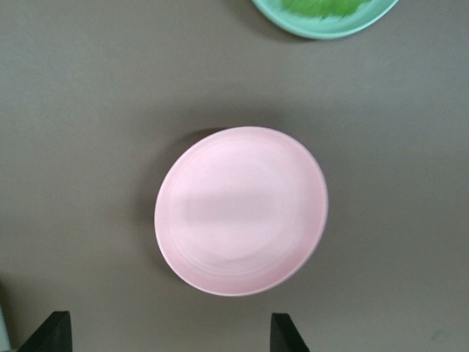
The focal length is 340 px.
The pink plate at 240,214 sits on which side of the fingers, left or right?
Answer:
Right.
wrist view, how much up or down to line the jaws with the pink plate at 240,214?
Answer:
30 mm up.
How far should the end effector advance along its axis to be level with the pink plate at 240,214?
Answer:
241 mm.
